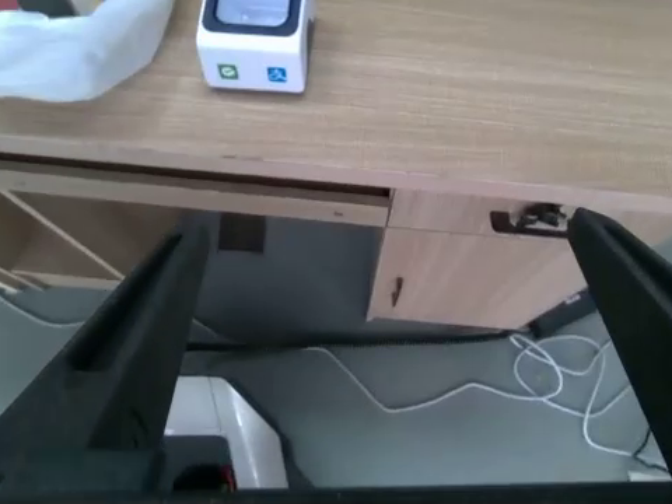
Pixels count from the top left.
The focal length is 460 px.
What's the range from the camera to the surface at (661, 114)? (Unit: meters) 0.44
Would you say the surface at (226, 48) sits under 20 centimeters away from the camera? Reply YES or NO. NO
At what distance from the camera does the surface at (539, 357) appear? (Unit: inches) 42
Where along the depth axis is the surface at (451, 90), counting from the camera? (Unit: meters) 0.44
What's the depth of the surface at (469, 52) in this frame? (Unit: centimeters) 45
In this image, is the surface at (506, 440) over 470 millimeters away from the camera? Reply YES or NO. YES
